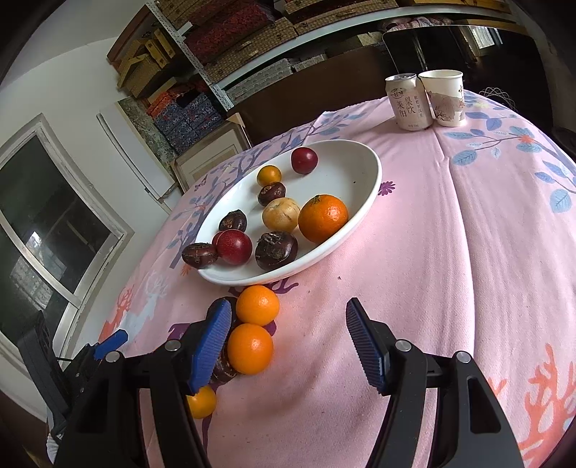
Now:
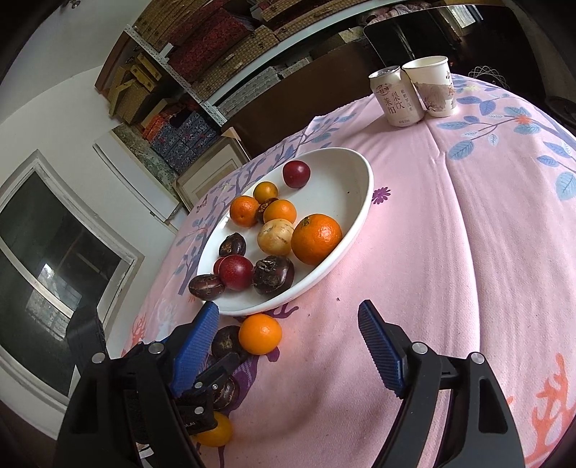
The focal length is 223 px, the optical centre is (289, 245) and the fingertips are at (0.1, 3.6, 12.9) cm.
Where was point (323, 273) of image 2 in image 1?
[325, 252]
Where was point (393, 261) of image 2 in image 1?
[395, 247]
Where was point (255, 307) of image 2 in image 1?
[254, 278]
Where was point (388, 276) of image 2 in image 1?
[390, 260]
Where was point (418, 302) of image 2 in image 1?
[417, 285]
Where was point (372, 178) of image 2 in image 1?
[381, 170]
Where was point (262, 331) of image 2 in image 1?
[259, 302]
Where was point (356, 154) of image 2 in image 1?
[366, 147]
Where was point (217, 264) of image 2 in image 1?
[216, 237]
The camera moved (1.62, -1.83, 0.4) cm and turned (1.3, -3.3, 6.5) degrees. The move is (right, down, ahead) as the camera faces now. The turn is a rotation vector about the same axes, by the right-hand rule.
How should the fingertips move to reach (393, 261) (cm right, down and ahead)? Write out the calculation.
Same point in image 1: (395, 247)
Lens distortion: too large to triangulate
Estimated depth ≈ 16.4 cm
Right of the camera ≈ 8.3 cm
Down from the camera ≈ 1.3 cm
Offset = (right, down, depth) - fingertips = (8.3, 1.3, 16.4) - (0.1, 3.6, 12.9) = (8.2, -2.3, 3.5) cm
Between the fingers? no
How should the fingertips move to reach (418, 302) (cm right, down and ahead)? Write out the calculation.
Same point in image 1: (417, 285)
Lens distortion: too large to triangulate
Estimated depth ≈ 13.1 cm
Right of the camera ≈ 8.8 cm
Down from the camera ≈ 3.9 cm
Offset = (right, down, depth) - fingertips = (8.8, 3.9, 13.1) - (0.1, 3.6, 12.9) = (8.7, 0.3, 0.2) cm
Between the fingers? no
